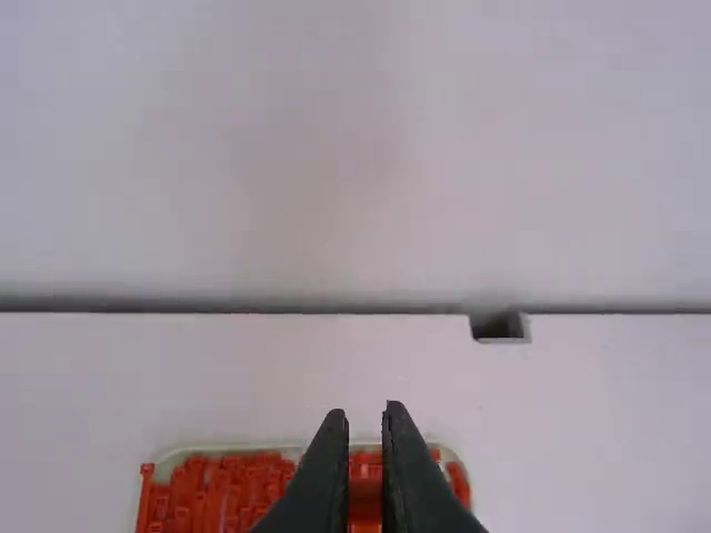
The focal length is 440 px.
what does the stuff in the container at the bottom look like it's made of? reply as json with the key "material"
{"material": "plastic"}
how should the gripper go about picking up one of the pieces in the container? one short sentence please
close gently on a single piece near the top of the pile and lift it straight up so the others don't scatter.
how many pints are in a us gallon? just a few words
eight pints
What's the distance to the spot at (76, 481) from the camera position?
It's about 326 millimetres away.
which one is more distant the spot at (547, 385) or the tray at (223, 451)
It's the spot at (547, 385).
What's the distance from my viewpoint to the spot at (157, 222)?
The camera is 313 millimetres from the spot at (157, 222).
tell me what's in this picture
a dark two-fingered gripper reaches over a pale container full of small red pieces on a whitish surface, with a plain pale wall or panel behind and a small dark notch where they meet.
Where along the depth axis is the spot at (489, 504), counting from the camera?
Somewhere near 372 millimetres.
